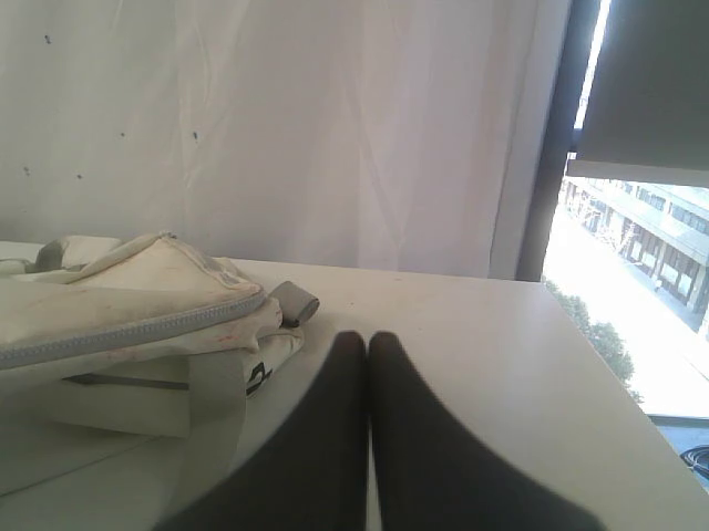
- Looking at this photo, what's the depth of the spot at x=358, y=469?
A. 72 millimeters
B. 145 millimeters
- A.
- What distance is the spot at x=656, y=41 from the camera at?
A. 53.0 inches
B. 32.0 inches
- B.
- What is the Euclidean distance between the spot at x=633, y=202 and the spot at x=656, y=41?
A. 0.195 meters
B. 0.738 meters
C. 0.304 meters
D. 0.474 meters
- C.
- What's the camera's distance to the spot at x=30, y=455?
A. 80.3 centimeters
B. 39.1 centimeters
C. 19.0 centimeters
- B.
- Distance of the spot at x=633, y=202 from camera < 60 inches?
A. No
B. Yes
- B.
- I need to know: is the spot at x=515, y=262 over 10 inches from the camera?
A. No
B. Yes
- B.
